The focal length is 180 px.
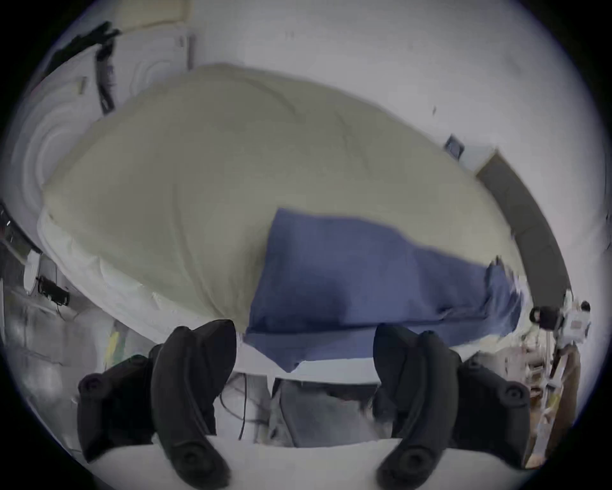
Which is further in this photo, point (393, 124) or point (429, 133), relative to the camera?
point (429, 133)

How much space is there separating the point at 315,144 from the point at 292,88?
0.39 metres

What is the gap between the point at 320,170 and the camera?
10.59 inches

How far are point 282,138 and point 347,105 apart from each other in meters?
0.46

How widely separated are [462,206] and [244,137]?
0.66 m

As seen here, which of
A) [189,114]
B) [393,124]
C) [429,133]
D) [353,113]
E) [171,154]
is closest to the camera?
[171,154]

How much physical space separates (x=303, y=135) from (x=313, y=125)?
6.5 cm

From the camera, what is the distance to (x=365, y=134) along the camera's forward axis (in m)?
0.41

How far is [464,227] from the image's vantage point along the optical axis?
38.1cm

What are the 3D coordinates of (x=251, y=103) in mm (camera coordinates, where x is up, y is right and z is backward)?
(339, -131, -330)

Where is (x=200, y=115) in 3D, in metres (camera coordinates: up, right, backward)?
(0.270, -0.218, -0.268)

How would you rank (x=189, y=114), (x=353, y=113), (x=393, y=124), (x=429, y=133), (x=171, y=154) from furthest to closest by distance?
(x=429, y=133) → (x=393, y=124) → (x=353, y=113) → (x=189, y=114) → (x=171, y=154)

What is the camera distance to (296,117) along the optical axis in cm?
34.0

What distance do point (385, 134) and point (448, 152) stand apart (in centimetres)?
89.4

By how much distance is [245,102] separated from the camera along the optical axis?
1.068ft

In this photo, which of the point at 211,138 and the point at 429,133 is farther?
the point at 429,133

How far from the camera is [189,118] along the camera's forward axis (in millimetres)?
257

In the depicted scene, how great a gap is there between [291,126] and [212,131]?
0.506 feet

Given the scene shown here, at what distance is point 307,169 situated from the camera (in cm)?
26.2

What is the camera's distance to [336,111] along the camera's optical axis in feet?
1.45

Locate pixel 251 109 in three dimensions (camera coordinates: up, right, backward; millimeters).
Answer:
(302, -121, -314)

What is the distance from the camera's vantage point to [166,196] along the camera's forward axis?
192mm
